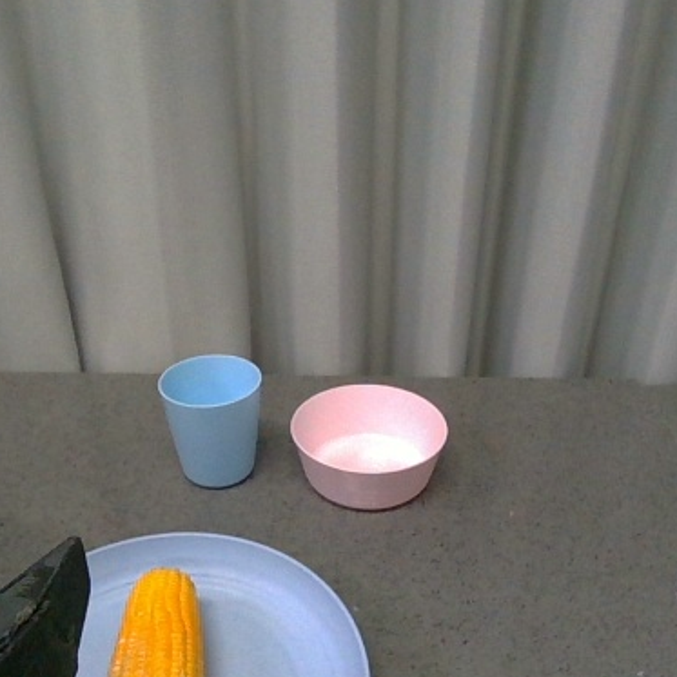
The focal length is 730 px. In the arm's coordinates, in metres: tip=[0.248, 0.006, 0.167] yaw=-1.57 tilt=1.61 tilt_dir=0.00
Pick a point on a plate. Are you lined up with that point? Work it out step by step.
Plate: pixel (287, 670)
Spot straight below the gripper: below the image
Gap right in the image: about -0.029 m
Gap up in the image: about 0.210 m
Image right, in the arm's axes = (cos(yaw), sin(yaw)) = (cos(-1.57), sin(-1.57)) = (0.001, -1.000)
Image up, in the arm's axes = (-sin(yaw), cos(yaw)) = (1.000, 0.001)
Move = gap right * image right + gap up * image up = -0.029 * (0.001, -1.000) + 0.210 * (1.000, 0.001) = (0.210, 0.029) m
Target = tip + move = (0.248, 0.006) + (0.210, 0.029) = (0.458, 0.035) m
Distance to move = sqrt(0.210^2 + 0.029^2) = 0.212 m
Lined up (within 0.02 m)? 0.212 >= 0.02, so no
